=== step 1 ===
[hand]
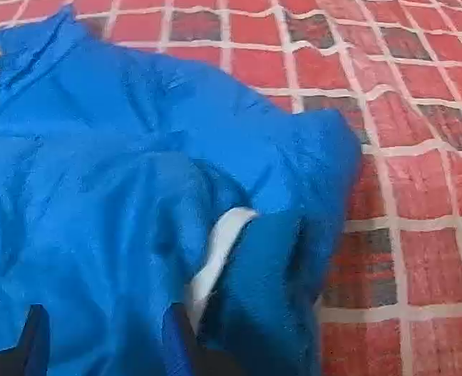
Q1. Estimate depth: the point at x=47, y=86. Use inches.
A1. 10.2 inches

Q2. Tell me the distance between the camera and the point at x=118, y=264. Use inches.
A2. 6.0 inches

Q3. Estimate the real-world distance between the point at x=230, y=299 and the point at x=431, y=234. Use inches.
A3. 5.4 inches

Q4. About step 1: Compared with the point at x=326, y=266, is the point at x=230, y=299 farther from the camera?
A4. no

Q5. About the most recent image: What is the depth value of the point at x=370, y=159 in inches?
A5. 9.9 inches

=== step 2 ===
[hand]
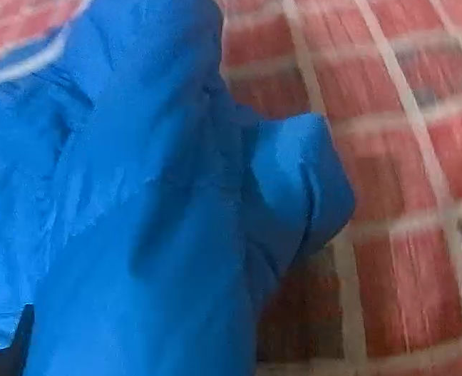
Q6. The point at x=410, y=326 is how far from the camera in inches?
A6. 5.6 inches

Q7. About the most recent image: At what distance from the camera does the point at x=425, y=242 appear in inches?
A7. 6.2 inches

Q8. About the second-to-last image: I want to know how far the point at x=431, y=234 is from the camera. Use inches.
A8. 8.7 inches

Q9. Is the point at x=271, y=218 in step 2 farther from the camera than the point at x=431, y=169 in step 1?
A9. no

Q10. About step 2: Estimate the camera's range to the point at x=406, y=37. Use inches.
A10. 8.7 inches

